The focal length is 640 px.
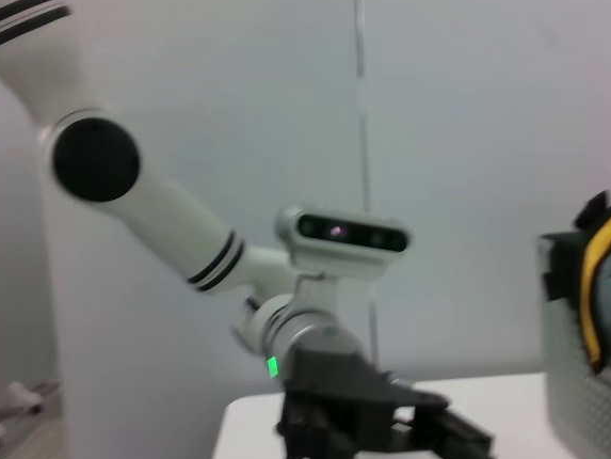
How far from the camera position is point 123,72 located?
28.87 inches

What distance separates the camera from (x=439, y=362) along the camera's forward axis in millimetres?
827

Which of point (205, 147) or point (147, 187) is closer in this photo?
point (147, 187)

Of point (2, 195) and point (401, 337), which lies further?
point (2, 195)

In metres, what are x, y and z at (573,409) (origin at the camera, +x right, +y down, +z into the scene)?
(0.240, 0.161, 0.580)

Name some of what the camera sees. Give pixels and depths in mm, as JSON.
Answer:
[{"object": "box", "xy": [585, 397], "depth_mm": 551}]

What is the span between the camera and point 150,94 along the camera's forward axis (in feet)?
2.437

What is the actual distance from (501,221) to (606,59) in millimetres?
230

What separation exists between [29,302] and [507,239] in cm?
176.9

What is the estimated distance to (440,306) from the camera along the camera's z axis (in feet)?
2.688

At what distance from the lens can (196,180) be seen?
2.535ft

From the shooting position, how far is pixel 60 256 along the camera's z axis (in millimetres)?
772

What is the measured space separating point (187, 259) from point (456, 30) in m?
0.466

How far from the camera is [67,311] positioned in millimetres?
784

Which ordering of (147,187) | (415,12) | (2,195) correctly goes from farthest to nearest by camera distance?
1. (2,195)
2. (415,12)
3. (147,187)

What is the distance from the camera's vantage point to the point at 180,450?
0.822m

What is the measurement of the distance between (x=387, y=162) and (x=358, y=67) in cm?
11.8

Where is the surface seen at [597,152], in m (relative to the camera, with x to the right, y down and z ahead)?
(0.362, -0.096, 0.799)
